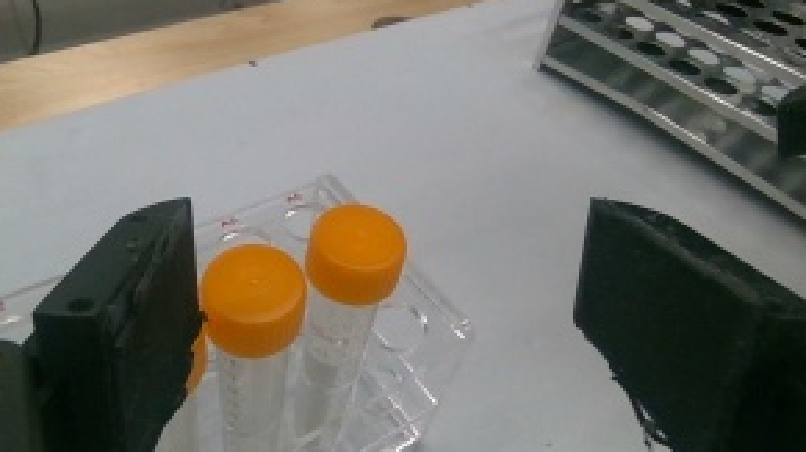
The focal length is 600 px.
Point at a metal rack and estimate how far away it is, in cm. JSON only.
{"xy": [699, 37], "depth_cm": 33.1}
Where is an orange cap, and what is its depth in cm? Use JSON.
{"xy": [250, 284], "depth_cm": 11.7}
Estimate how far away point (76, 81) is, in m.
0.397
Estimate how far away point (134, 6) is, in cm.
184.1
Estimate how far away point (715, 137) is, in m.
0.349
